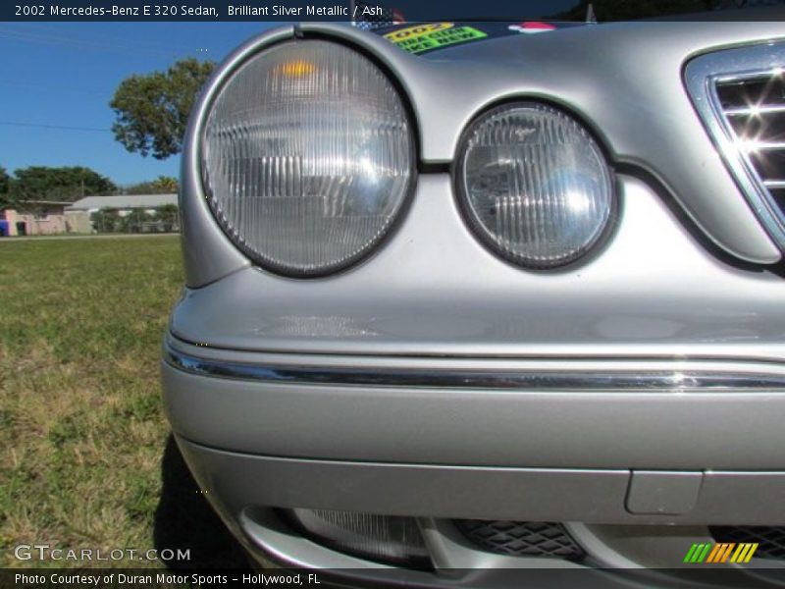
Operator: Give me the depth of the black mesh vent at (x=521, y=538). I need it in m. Number only.
Robot: 0.935
Operator: Find the distance between the fog light and the camera. I need it in m. Number only.
Robot: 0.925
Operator: what is distance of the headlight assembly at (x=307, y=156) to the camera
I need it in m. Number only.
Robot: 0.915
Operator: How far is the spot at pixel (x=732, y=143) from me, looking through this camera in m? Number only.
Robot: 0.878
Operator: How far does the spot at pixel (x=565, y=433) lie from the point of view of this shot in m? Number only.
Robot: 0.813
Operator: What distance separates the spot at pixel (x=621, y=366) from the camera in m? Number only.
Robot: 0.811
